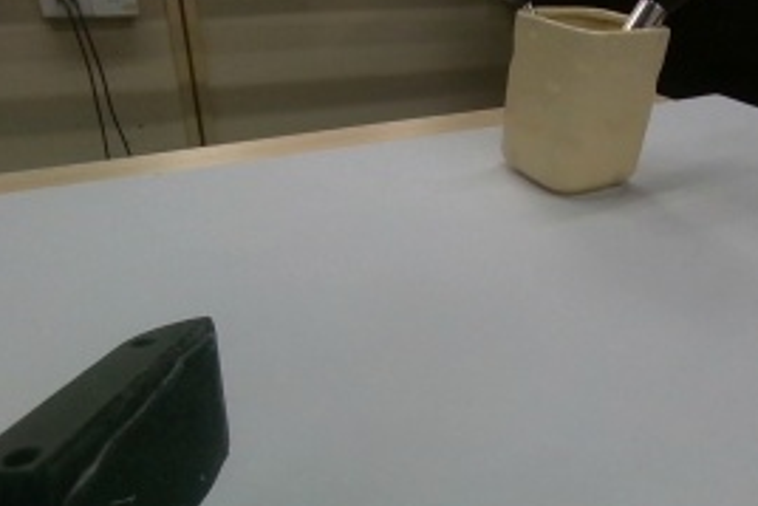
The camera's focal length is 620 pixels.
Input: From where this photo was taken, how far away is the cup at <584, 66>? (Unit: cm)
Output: 37.4 centimetres
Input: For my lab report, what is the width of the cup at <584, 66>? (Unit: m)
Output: 0.098 metres
